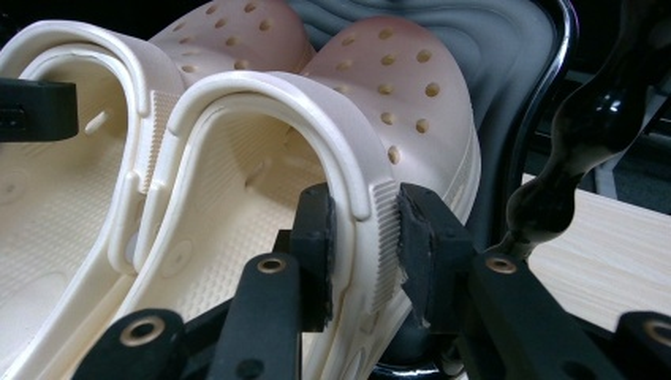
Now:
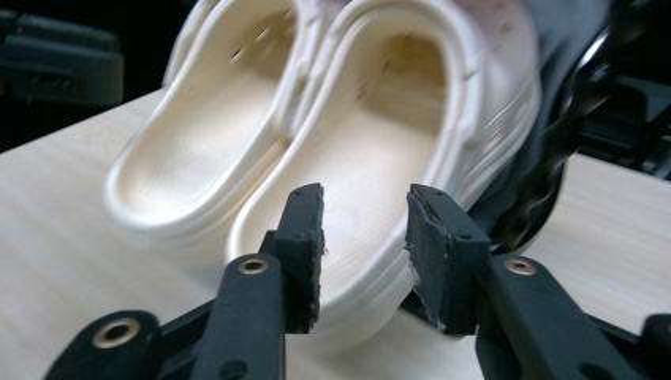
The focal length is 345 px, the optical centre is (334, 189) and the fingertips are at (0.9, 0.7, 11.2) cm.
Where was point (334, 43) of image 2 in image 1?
[177, 145]
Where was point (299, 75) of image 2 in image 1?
[135, 189]
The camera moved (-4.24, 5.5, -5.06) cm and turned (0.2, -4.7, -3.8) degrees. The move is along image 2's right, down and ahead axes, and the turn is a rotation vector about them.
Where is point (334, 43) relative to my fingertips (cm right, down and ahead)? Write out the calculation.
In image 1: (177, 145)
Lens distortion: small
With the camera's turn undone = (177, 145) rotated by (-0.2, 4.7, 3.8) degrees = (213, 139)
Disparity in x = 213 - 334 = -121 px
Pixels from centre = 213 - 334 = -121 px
Depth = (focal length · move right - pixels from centre · move ahead) / disparity = (345 · (-4.24) - (-121) · (-5.06)) / (-121) = (-1462.8 - 612.26) / (-121) = -2075.06 / (-121) = 17.1 cm
Right of the camera = (x - centre x) · depth / focal length = (334 - 334) · 17.1 / 345 = 0.0 cm
Down from the camera = (y - centre y) · depth / focal length = (43 - 189) · 17.1 / 345 = -7.2 cm
Offset = (right, down, depth) - fingertips = (0.0, -7.2, 17.1) - (0.9, 0.7, 11.2) = (-0.9, -7.9, 5.9) cm
Would closing now pinch that exact spot? no
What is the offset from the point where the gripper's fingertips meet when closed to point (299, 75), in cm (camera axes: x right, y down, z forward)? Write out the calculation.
In image 1: (135, 189)
Lens distortion: small
With the camera's turn undone = (135, 189) rotated by (-0.2, 4.7, 3.8) degrees = (171, 178)
Disparity in x = 171 - 299 = -128 px
Pixels from centre = 171 - 334 = -163 px
Depth = (focal length · move right - pixels from centre · move ahead) / disparity = (345 · (-4.24) - (-163) · (-5.06)) / (-128) = (-1462.8 - 824.78) / (-128) = -2287.58 / (-128) = 17.9 cm
Right of the camera = (x - centre x) · depth / focal length = (299 - 334) · 17.9 / 345 = -1.8 cm
Down from the camera = (y - centre y) · depth / focal length = (75 - 189) · 17.9 / 345 = -5.9 cm
Offset = (right, down, depth) - fingertips = (-1.8, -5.9, 17.9) - (0.9, 0.7, 11.2) = (-2.7, -6.6, 6.7) cm
Would closing now pinch that exact spot? no
